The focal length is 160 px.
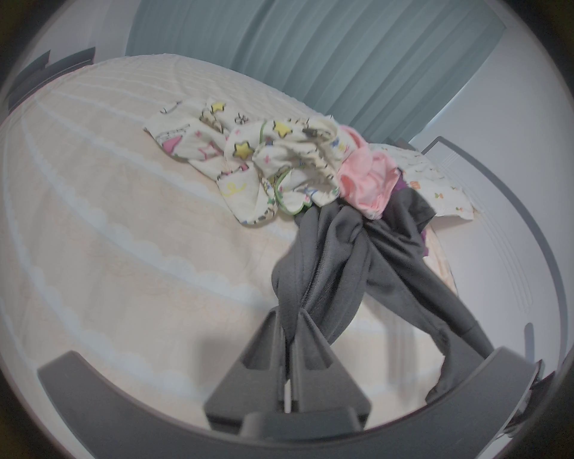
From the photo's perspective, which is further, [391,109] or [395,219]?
[391,109]

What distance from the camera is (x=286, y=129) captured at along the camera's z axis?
0.496ft

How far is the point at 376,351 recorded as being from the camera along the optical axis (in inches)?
5.47

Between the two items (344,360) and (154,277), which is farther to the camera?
(344,360)

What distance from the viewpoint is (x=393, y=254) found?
0.157m

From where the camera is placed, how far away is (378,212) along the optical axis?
18.0 cm

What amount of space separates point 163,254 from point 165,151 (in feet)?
0.428

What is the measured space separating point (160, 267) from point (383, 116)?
1.614 meters

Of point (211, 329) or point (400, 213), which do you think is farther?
point (400, 213)

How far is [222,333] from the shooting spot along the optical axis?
0.093 metres

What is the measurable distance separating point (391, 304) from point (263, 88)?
931 millimetres

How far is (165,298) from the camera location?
0.284 feet

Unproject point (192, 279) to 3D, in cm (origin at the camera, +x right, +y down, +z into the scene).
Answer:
(-7.1, 3.7, 10.3)

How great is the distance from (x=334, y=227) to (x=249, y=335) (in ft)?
0.379

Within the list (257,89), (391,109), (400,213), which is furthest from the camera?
(391,109)

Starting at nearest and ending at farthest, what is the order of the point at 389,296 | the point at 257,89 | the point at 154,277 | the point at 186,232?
the point at 154,277, the point at 186,232, the point at 389,296, the point at 257,89

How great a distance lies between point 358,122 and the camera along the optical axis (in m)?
1.092

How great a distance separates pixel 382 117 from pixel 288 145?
4.791 feet

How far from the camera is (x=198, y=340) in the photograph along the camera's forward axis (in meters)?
0.083

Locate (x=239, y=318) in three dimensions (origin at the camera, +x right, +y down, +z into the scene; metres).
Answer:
(-0.036, 0.067, 0.104)

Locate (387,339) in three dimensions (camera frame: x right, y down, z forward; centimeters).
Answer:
(13.3, 14.6, 15.5)

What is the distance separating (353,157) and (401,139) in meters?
1.477

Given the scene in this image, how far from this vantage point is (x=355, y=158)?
6.58 inches
